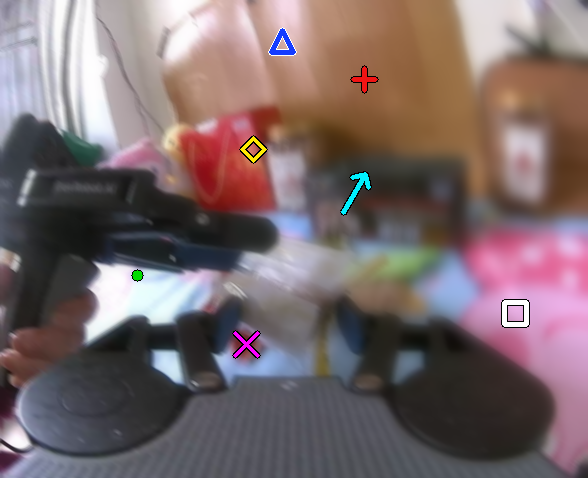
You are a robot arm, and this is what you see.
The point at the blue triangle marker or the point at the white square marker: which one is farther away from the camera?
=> The point at the blue triangle marker.
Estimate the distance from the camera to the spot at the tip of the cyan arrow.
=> Around 280 millimetres.
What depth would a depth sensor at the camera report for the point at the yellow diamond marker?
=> Around 460 millimetres.
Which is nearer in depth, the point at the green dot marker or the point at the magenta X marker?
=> The point at the magenta X marker.
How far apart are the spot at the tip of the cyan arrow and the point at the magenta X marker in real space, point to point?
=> Around 205 millimetres.
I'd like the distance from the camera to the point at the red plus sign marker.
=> Around 426 millimetres.
